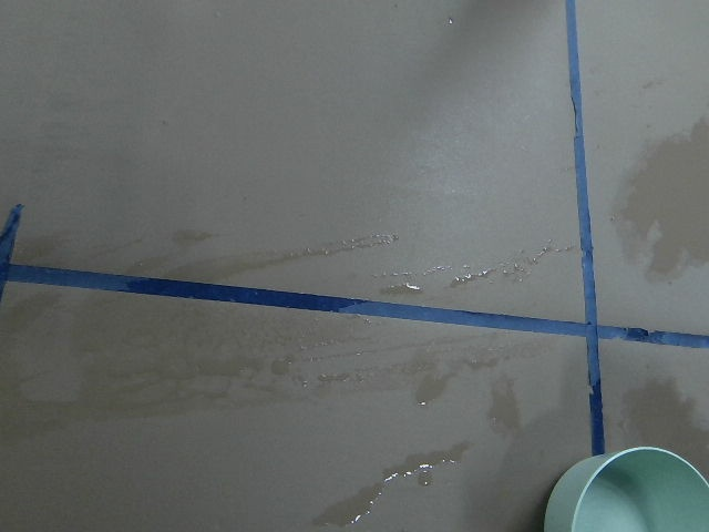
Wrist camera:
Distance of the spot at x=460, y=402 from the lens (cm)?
It's roughly 34.8cm from the lens.
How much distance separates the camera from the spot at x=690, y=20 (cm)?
Estimated at 49.2cm.
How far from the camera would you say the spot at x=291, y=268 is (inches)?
Estimated at 13.3in.
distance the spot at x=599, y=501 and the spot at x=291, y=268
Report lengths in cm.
About 26.5cm apart.
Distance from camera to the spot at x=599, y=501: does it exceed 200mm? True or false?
true
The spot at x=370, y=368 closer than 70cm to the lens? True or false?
true
